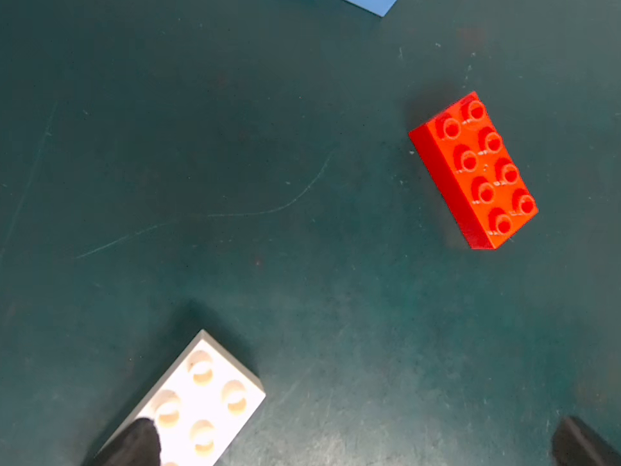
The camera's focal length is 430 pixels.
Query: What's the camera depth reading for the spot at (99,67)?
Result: 172 millimeters
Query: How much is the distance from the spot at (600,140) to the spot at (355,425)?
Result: 195 millimeters
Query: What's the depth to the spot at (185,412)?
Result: 157 millimeters
